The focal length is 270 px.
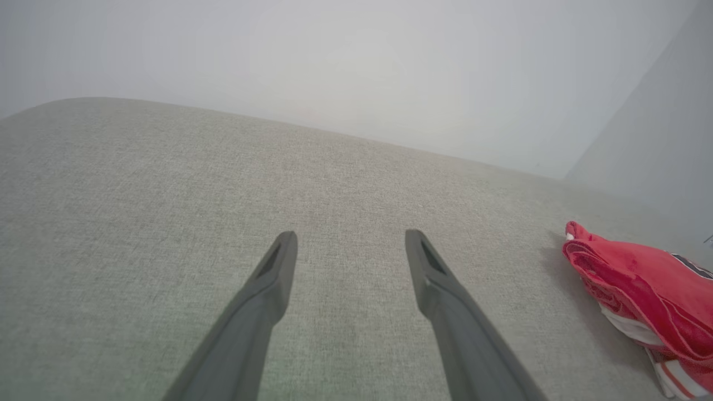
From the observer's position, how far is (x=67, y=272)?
6.01 inches

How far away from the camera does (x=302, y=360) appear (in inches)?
5.69

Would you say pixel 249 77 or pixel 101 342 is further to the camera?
pixel 249 77

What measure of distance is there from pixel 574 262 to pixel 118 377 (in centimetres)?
31.3

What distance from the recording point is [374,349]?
0.156 metres

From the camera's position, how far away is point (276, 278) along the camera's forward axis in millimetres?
78

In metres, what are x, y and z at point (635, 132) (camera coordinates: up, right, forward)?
(0.142, 0.680, 0.632)

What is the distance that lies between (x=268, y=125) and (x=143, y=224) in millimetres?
223

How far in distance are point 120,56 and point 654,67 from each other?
1.084 meters

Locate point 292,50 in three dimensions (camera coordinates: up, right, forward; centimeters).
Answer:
(25.6, -11.6, 49.1)

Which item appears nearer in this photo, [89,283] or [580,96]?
[89,283]

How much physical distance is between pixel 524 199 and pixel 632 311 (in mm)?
172

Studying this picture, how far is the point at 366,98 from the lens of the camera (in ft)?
1.813

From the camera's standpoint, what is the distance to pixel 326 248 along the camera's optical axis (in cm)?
20.4

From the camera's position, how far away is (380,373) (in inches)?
5.81

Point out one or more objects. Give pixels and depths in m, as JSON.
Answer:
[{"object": "garment", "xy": [641, 289], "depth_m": 0.192}]

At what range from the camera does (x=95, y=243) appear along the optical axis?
17.1 cm

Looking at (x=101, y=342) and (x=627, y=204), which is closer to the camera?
(x=101, y=342)
